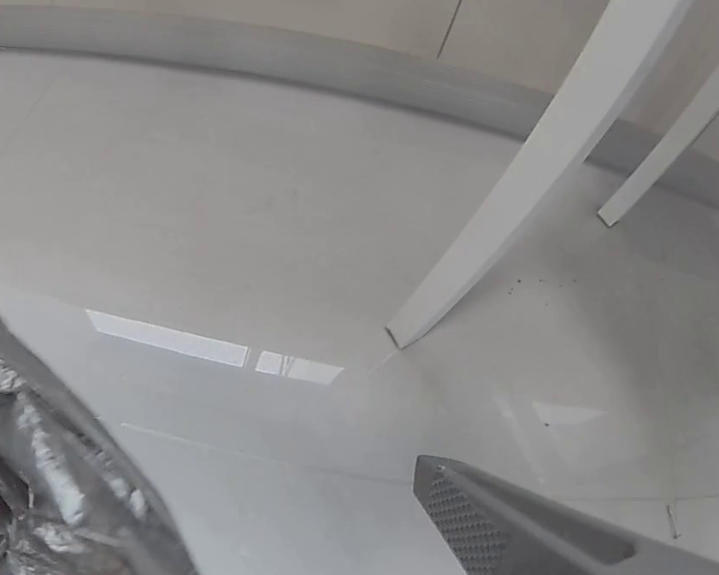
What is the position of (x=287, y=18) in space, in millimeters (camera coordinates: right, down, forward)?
(-60, -283, 420)

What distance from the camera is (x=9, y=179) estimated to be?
0.363 metres

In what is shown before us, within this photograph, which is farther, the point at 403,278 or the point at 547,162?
the point at 403,278

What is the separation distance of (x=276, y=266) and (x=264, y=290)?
2.9cm

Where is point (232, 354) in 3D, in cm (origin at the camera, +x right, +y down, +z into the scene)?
(-10.3, 5.8, 36.3)

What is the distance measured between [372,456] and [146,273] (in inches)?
9.93

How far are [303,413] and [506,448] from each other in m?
0.188

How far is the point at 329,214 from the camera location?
1.522 feet

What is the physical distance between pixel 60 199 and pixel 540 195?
421 mm

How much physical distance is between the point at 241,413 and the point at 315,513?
0.096 m

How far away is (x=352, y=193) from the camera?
1.600 ft

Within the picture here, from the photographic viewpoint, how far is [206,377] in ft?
1.138

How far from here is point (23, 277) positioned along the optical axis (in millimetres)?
325

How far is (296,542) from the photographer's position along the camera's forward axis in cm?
31.4

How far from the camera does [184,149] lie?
450mm

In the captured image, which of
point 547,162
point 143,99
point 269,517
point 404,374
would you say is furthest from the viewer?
point 143,99

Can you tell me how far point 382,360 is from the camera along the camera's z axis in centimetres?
40.6

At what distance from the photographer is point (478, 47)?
45.7 centimetres

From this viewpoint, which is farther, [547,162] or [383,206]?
[383,206]

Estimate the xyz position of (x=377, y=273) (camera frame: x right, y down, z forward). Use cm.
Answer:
(1.8, -1.3, 44.7)

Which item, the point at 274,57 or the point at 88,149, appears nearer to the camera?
the point at 88,149

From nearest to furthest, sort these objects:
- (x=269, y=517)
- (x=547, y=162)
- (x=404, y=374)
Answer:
(x=547, y=162), (x=269, y=517), (x=404, y=374)

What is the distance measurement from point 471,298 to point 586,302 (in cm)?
15.7
